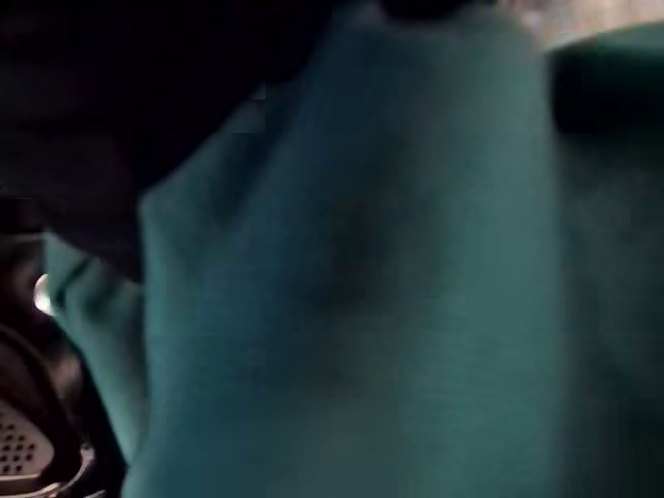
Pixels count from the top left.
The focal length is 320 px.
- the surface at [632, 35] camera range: 63 millimetres
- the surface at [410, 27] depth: 60 millimetres
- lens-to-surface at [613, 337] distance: 63 millimetres
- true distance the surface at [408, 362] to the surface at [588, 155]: 59 millimetres
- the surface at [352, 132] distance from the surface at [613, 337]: 64 millimetres
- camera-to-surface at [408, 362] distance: 55 millimetres
